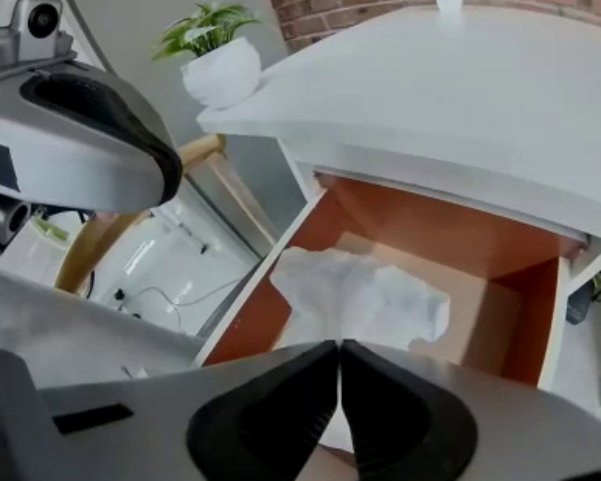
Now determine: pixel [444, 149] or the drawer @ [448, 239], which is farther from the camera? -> The drawer @ [448, 239]
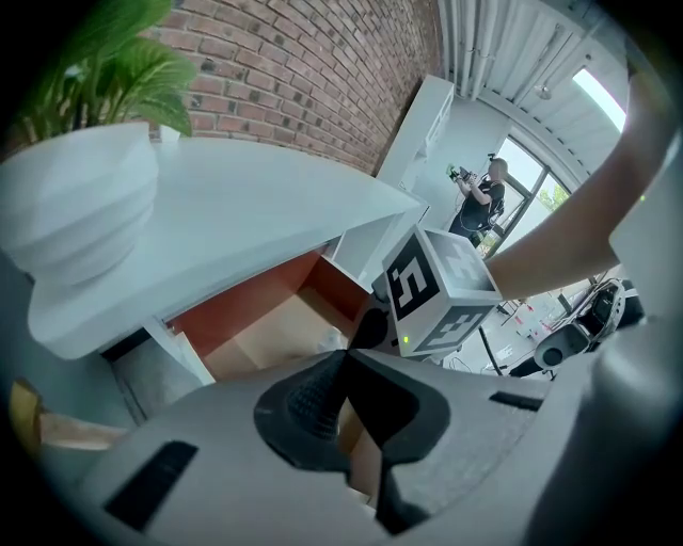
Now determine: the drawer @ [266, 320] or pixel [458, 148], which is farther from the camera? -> Pixel [458, 148]
